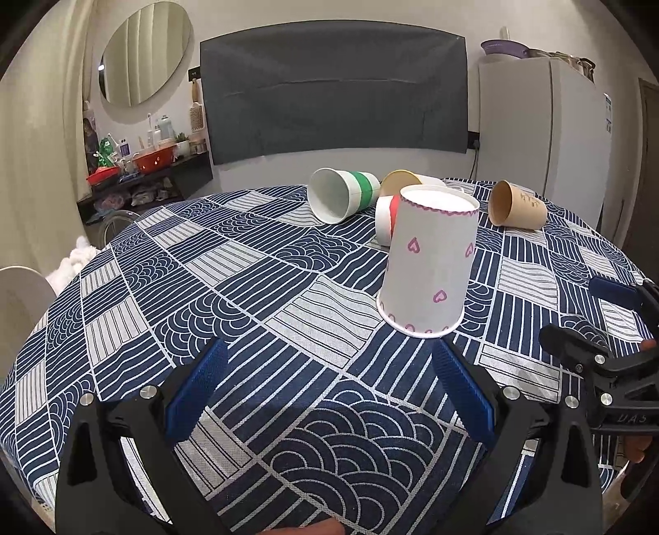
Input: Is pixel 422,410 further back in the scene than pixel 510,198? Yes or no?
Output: no
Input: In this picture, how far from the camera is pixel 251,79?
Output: 786 mm
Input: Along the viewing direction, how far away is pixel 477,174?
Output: 1021 mm
